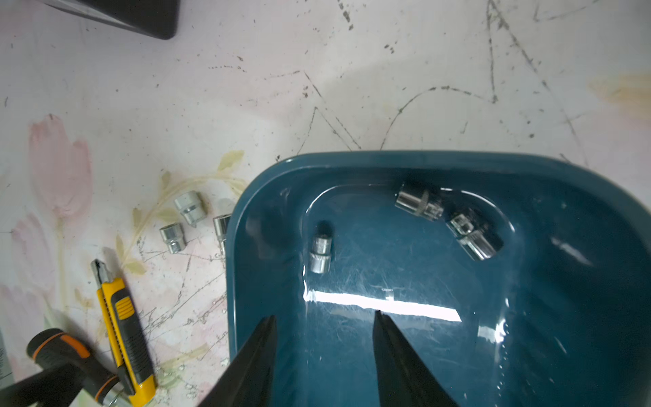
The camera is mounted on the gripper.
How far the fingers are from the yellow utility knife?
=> 263mm
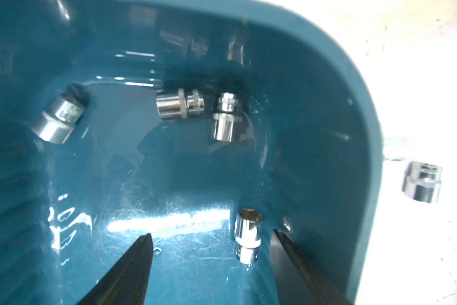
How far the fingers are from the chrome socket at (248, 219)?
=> 31mm
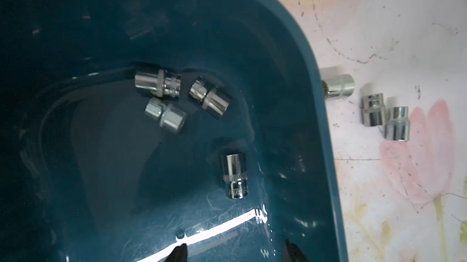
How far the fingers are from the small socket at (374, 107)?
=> 160mm
